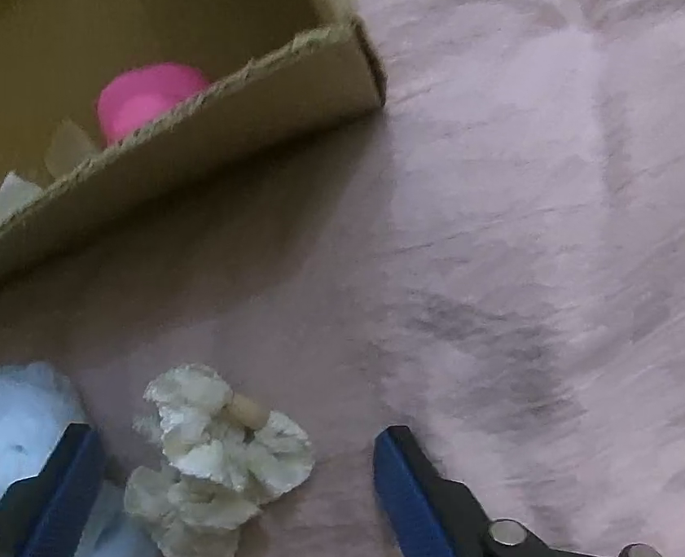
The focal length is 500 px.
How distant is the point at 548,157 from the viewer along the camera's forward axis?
0.403ft

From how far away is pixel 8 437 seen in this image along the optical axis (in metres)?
0.109

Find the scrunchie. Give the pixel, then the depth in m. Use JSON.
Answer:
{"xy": [219, 488], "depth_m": 0.114}

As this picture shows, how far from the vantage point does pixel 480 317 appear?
4.68 inches

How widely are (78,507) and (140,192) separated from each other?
0.082 m

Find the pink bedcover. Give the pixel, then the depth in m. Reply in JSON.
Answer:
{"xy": [610, 150], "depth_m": 0.120}

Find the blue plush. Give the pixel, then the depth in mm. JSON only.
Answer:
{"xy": [24, 435], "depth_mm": 110}

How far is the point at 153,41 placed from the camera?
0.168 m

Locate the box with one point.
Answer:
(161, 152)

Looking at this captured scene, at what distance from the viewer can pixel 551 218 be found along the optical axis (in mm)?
118

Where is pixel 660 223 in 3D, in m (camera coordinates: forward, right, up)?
(0.112, 0.085, 0.015)

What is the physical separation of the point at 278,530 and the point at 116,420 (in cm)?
6.9

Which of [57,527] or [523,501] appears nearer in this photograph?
[57,527]

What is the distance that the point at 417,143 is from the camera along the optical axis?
0.136 metres

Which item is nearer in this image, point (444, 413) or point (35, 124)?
point (444, 413)

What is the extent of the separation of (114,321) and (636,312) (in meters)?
0.163

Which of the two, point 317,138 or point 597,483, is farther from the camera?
point 317,138

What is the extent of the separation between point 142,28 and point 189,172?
87 mm

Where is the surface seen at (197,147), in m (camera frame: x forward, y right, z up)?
(0.105, -0.031, 0.029)

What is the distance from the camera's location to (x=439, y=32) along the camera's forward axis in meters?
0.156

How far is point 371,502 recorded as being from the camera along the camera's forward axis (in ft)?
0.397
